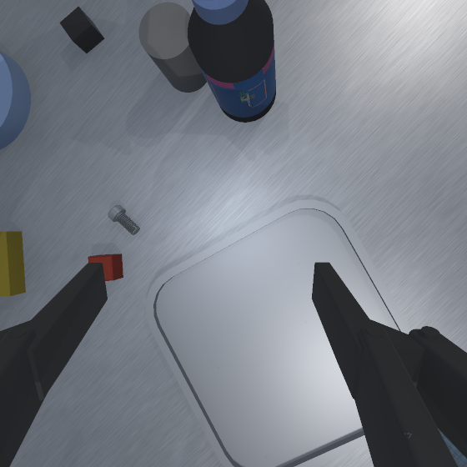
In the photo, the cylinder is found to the left of the gripper.
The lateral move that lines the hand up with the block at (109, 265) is 10.0 centimeters left.
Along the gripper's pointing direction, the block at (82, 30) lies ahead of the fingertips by 22.6 centimeters.
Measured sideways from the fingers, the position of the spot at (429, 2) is 17.5 centimeters right.
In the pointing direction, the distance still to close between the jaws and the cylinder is 16.0 centimeters.
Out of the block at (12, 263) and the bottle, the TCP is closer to the bottle.
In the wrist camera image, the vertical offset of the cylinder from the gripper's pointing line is 10.9 centimeters up.
